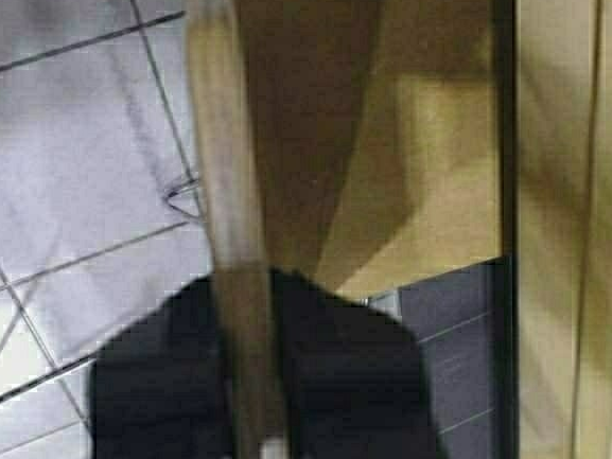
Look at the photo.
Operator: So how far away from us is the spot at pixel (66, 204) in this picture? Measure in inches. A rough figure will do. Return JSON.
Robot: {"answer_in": 36}
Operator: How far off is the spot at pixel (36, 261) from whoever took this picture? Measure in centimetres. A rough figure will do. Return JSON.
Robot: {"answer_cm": 92}
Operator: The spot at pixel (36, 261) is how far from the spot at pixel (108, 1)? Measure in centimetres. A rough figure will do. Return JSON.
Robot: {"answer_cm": 35}
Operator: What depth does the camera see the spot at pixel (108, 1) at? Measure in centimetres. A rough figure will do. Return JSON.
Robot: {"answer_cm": 83}
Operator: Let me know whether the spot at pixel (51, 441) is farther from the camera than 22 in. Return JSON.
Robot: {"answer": true}
